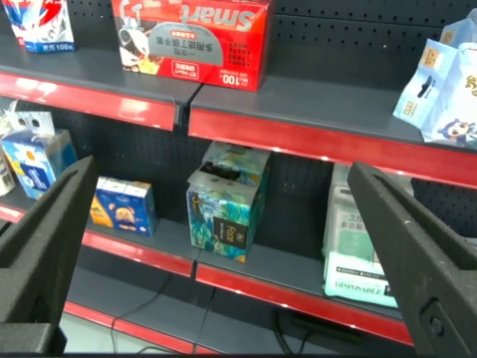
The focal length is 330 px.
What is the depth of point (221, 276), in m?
0.71
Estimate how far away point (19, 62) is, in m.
0.56
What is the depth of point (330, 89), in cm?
50.2
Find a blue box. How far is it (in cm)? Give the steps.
Location: (40, 154)
Opposite edges: (15, 170), (71, 142)
Span in the image = sqrt((71 - 15)^2 + (170 - 142)^2) = 63 px
True span: about 14.5 cm
Depth = focal length * true span / span in the image = 330 * 14.5 / 63 = 76.0 cm
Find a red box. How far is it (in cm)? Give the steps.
Location: (195, 40)
Opposite edges: (120, 45), (266, 45)
Span in the image = 266 - 120 = 146 px
True span: about 22.9 cm
Depth = focal length * true span / span in the image = 330 * 22.9 / 146 = 51.8 cm
